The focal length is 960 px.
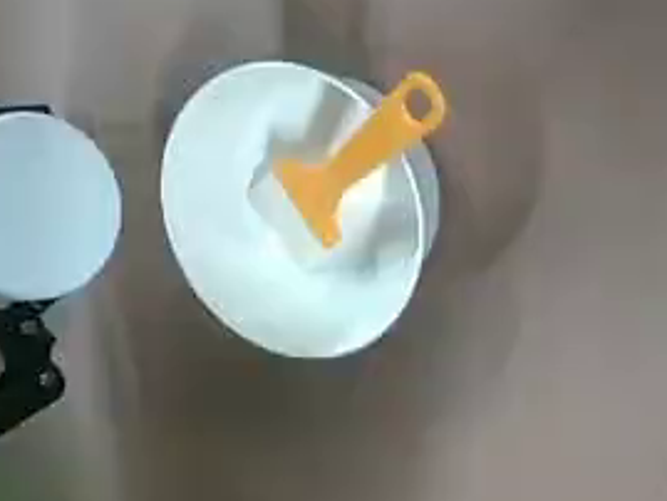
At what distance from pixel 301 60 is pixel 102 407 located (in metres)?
0.233

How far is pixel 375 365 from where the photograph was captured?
0.431 m

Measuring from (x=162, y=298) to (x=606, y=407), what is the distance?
0.221 m

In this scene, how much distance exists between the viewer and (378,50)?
15.26 inches

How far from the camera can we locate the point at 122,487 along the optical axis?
534 mm

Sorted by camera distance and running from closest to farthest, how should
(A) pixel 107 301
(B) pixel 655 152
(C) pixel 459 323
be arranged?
(B) pixel 655 152
(C) pixel 459 323
(A) pixel 107 301

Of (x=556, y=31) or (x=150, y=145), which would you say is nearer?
(x=556, y=31)

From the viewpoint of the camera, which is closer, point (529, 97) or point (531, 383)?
point (529, 97)

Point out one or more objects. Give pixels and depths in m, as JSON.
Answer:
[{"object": "pot", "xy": [18, 207], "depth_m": 0.268}]

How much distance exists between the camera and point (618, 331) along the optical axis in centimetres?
37.3

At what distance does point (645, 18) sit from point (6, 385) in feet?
0.816

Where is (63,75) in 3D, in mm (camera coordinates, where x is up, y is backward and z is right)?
(86, -471, -133)

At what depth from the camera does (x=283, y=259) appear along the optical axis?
1.376 feet

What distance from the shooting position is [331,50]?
0.398 meters

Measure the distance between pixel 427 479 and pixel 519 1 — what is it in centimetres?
21.3

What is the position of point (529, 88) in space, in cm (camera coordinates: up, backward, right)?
(6.1, -36.3, 7.4)

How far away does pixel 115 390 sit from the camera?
0.515 m

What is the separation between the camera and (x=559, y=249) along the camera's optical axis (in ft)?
1.230
